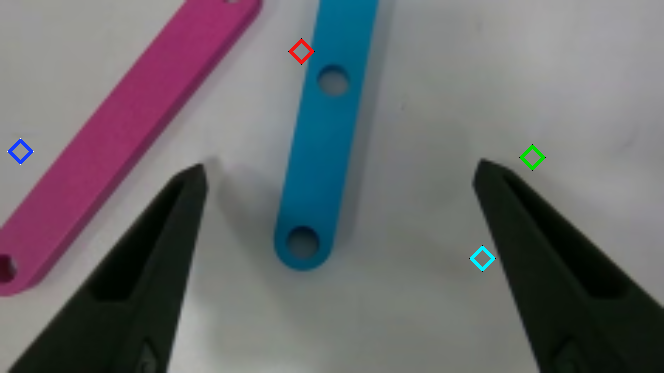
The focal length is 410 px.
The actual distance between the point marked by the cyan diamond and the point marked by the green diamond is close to 1.4 inches.
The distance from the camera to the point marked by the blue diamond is 5.2 inches.
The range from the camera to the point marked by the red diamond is 5.4 inches.
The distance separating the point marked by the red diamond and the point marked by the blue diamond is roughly 3.9 inches.
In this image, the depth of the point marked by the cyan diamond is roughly 5.3 inches.
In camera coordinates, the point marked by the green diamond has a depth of 5.4 inches.
